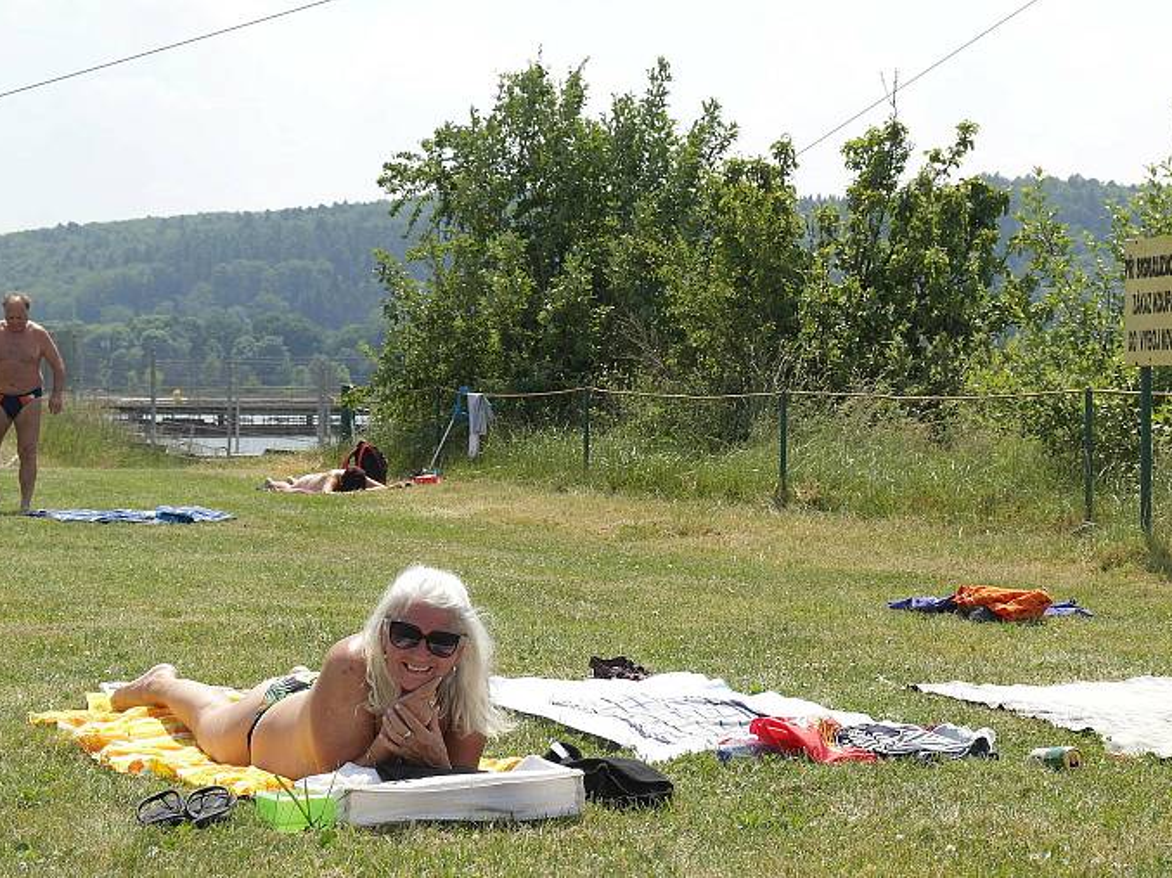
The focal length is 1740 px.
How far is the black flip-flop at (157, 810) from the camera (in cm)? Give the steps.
Edges: (136, 808), (185, 809)
Actual size: about 14.4 cm
Size in the image = sqrt((185 - 136)^2 + (809 - 808)^2) = 49 px
Depth = focal length * actual size / size in the image = 1740 * 14.4 / 49 = 511.3 cm
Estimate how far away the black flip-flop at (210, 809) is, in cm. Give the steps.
Edges: (184, 805), (235, 805)
Actual size: about 14.7 cm
Size in the image = 235 - 184 = 51 px
Depth = focal length * actual size / size in the image = 1740 * 14.7 / 51 = 501.5 cm
